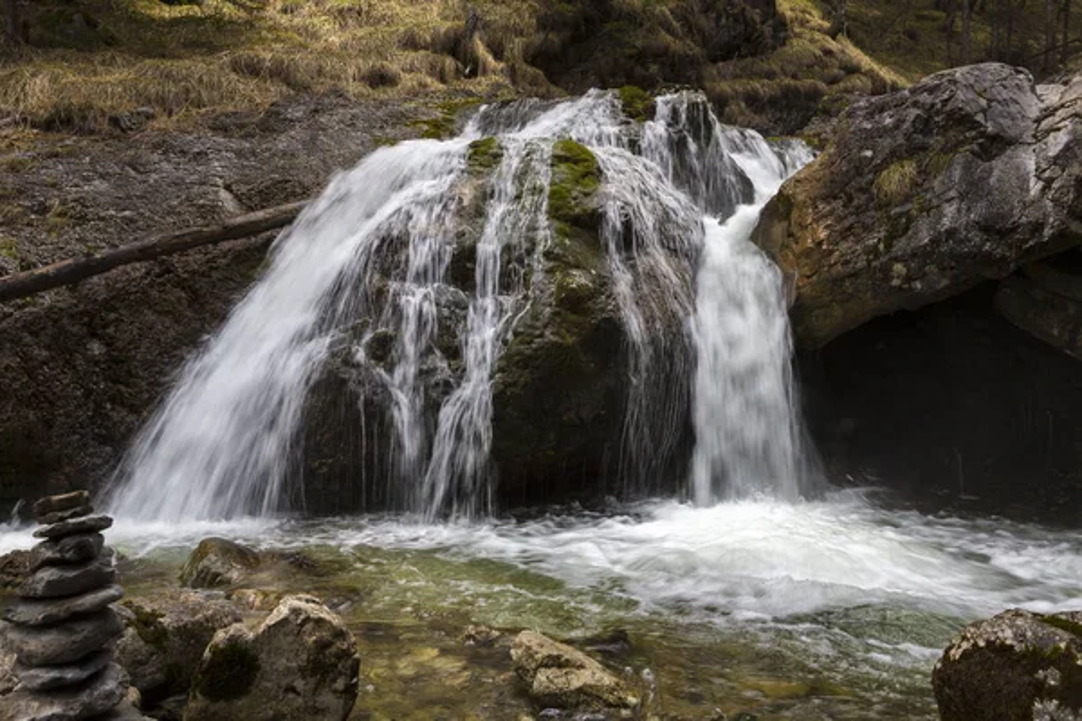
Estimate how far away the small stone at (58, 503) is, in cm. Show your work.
Opposite edges: (33, 508), (90, 497)
Real size: about 23.9 cm
Apparent size = sqrt((90 - 33)^2 + (508 - 497)^2) = 58 px
Focal length: about 770 px
Distance from the camera = focal length * real size / apparent size = 770 * 23.9 / 58 = 317.3 cm
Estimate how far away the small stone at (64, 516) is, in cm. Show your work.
Opposite edges: (36, 521), (92, 508)
Real size: about 23.8 cm
Apparent size = sqrt((92 - 36)^2 + (521 - 508)^2) = 57 px
Distance from the camera = focal length * real size / apparent size = 770 * 23.8 / 57 = 321.5 cm
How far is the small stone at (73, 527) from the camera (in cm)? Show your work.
Opposite edges: (33, 534), (113, 520)
Real size: about 33.9 cm
Apparent size = sqrt((113 - 33)^2 + (534 - 520)^2) = 81 px
Distance from the camera = focal length * real size / apparent size = 770 * 33.9 / 81 = 322.3 cm
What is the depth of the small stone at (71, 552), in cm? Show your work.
Opposite edges: (30, 557), (104, 546)
Real size: about 31.3 cm
Apparent size = sqrt((104 - 30)^2 + (557 - 546)^2) = 75 px
Distance from the camera = focal length * real size / apparent size = 770 * 31.3 / 75 = 321.3 cm
